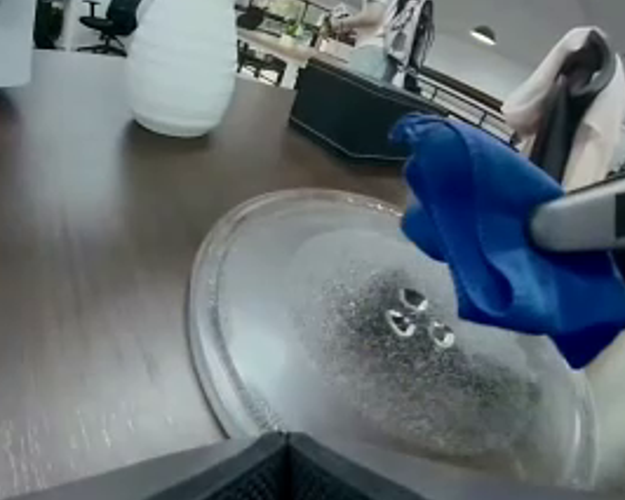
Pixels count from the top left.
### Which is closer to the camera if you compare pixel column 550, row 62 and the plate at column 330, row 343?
The plate at column 330, row 343.

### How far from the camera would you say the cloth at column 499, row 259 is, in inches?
6.5 in.

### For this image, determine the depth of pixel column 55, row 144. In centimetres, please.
22.7 cm.

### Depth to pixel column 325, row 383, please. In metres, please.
0.144 m.

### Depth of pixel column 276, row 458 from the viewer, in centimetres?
9.5 cm.

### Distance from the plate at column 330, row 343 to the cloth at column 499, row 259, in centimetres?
9.2 cm.

